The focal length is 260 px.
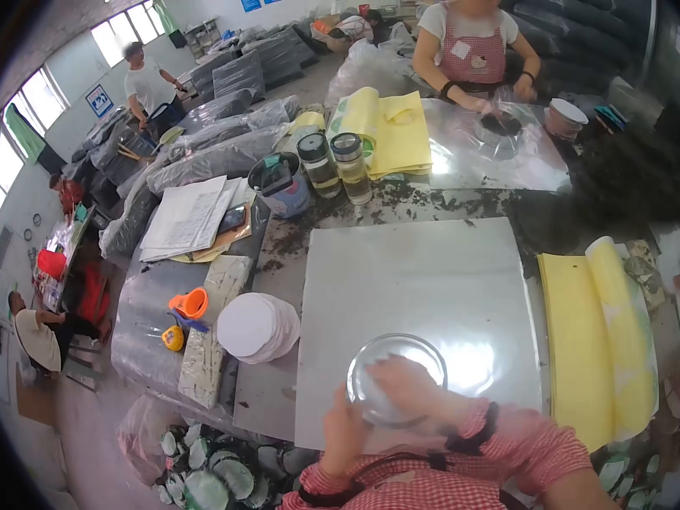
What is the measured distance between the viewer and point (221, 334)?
0.495 meters

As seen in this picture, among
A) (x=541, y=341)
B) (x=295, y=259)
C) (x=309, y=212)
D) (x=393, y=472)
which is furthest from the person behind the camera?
(x=309, y=212)

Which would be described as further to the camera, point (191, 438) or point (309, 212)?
point (191, 438)

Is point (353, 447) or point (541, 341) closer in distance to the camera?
point (353, 447)

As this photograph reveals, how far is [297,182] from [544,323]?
26.63 inches

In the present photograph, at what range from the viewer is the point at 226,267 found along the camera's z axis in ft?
2.117

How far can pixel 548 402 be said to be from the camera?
13.18 inches

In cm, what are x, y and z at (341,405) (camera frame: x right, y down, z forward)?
(-0.3, 24.5, 37.5)

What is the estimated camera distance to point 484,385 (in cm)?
39.4

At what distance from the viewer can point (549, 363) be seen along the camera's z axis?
1.219ft

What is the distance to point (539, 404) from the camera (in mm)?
338

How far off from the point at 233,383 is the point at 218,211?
1.694 ft

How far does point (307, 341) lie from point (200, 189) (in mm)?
718

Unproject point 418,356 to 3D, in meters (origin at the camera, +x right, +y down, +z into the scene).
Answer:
(0.147, 0.193, 0.454)

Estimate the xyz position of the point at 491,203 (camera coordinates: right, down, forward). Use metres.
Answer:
(0.401, -0.139, 0.599)

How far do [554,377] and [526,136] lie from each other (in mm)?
731

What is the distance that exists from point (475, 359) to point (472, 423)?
166 millimetres

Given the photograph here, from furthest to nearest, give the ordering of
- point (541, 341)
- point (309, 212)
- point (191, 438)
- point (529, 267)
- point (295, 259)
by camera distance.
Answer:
point (191, 438) > point (309, 212) > point (295, 259) > point (529, 267) > point (541, 341)

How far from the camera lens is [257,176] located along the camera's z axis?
0.684 meters

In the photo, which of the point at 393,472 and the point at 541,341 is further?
the point at 541,341

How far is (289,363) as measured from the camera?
53.2 centimetres

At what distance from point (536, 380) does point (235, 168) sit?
1.069 m

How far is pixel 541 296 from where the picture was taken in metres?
0.446
